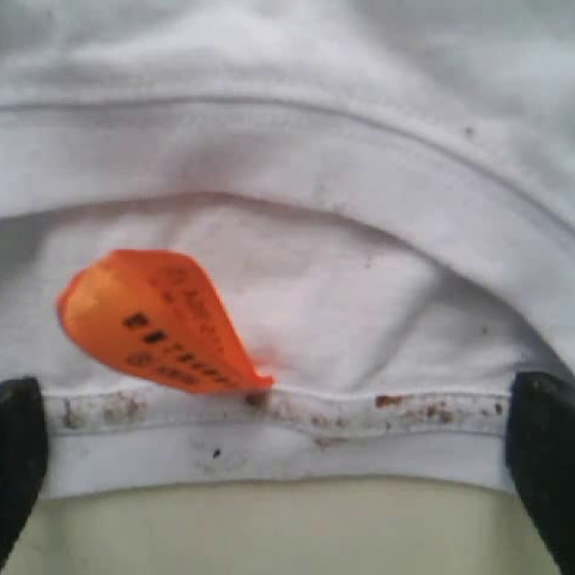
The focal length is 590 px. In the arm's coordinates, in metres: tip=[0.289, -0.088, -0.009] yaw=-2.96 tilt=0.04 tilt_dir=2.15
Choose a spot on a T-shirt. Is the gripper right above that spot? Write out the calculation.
T-shirt: at (404, 186)
Going straight down, the gripper lands at: (277, 413)
Offset right in the image ≈ 0.022 m
Offset up in the image ≈ 0.048 m
Image right, in the arm's axes = (cos(yaw), sin(yaw)) = (cos(-2.96), sin(-2.96)) = (-0.984, -0.181)
Image up, in the arm's axes = (-sin(yaw), cos(yaw)) = (0.181, -0.984)
Move = offset right * image right + offset up * image up = 0.022 * (-0.984, -0.181) + 0.048 * (0.181, -0.984) = (-0.013, -0.051) m
Target = tip + move = (0.289, -0.088) + (-0.013, -0.051) = (0.276, -0.139) m
Length of the move = sqrt((-0.013)^2 + (-0.051)^2) = 0.053 m
Lined up (within 0.02 m)? 0.053 >= 0.02, so no
